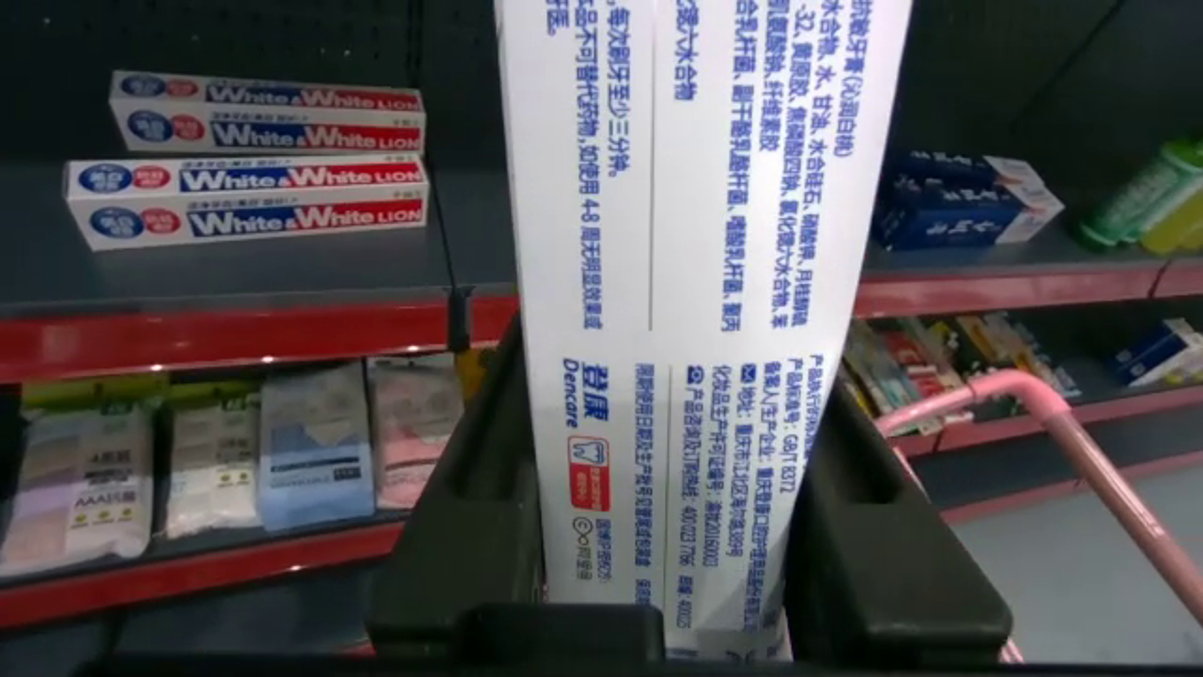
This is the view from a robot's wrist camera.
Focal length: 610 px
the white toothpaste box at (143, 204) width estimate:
5.3 cm.
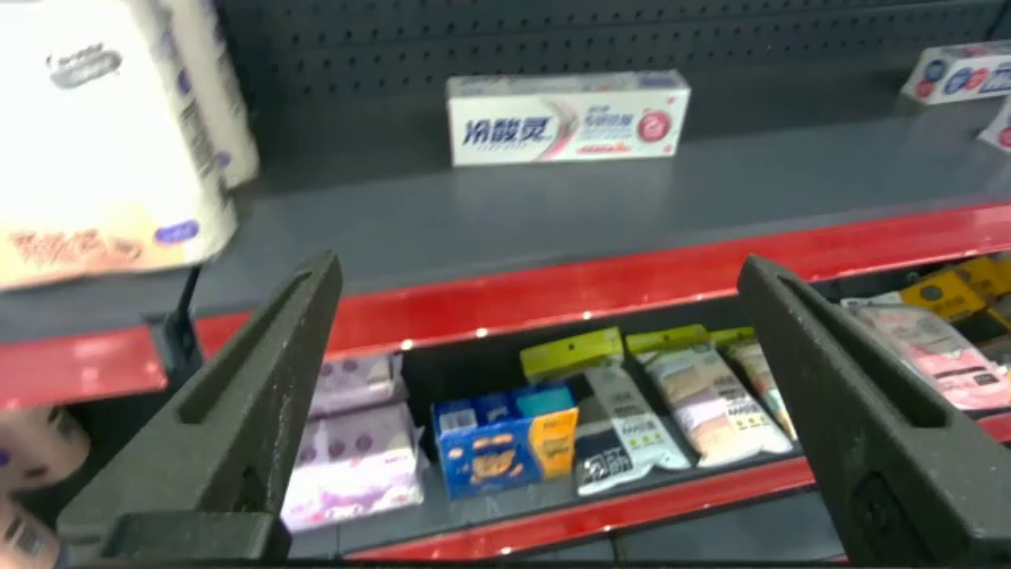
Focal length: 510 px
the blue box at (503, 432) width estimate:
16.0 cm.
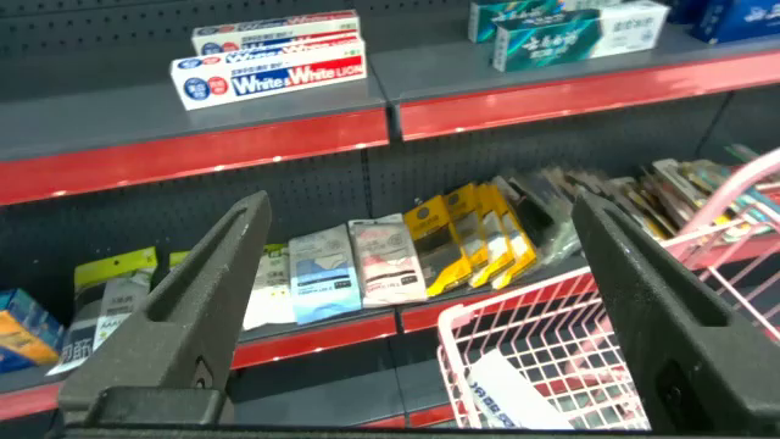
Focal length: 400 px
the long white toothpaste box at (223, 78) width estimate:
4.9 cm.
